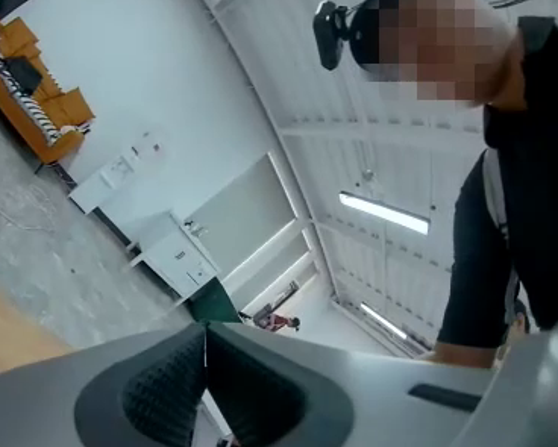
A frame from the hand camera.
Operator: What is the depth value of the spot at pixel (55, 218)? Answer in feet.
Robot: The spot at pixel (55, 218) lies at roughly 4.1 feet from the camera.
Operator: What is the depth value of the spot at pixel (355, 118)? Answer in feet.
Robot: The spot at pixel (355, 118) lies at roughly 8.4 feet from the camera.
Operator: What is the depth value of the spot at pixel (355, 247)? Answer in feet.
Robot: The spot at pixel (355, 247) lies at roughly 15.0 feet from the camera.
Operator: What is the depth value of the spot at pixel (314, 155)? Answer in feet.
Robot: The spot at pixel (314, 155) lies at roughly 11.8 feet from the camera.
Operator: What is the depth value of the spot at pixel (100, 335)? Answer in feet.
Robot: The spot at pixel (100, 335) lies at roughly 3.3 feet from the camera.
